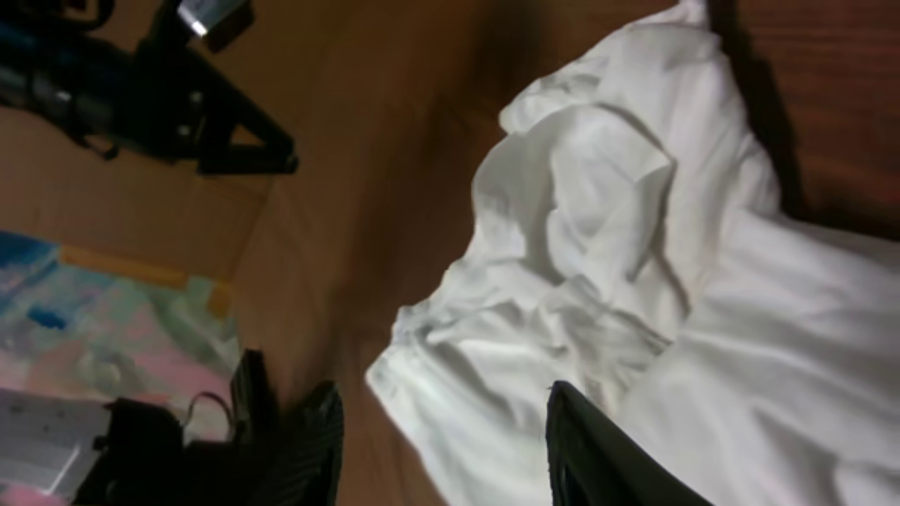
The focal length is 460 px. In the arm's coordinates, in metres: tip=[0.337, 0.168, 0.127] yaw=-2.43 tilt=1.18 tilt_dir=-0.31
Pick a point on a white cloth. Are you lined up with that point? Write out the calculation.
White cloth: at (636, 253)
Where the gripper would land if lowered straight down: (682, 444)
Gap right in the image ≈ -0.007 m
Gap up in the image ≈ 0.077 m
Image right, in the arm's axes = (cos(yaw), sin(yaw)) = (cos(-2.43), sin(-2.43)) = (-0.757, -0.653)
Image up, in the arm's axes = (-sin(yaw), cos(yaw)) = (0.653, -0.757)
Move = gap right × image right + gap up × image up = -0.007 × (-0.757, -0.653) + 0.077 × (0.653, -0.757) = (0.056, -0.054) m
New position = tip + move = (0.337, 0.168) + (0.056, -0.054) = (0.393, 0.114) m
Length of the move = √(0.056² + (-0.054)²) = 0.078 m
Lined up (within 0.02 m)? 0.078 ≥ 0.02, so no
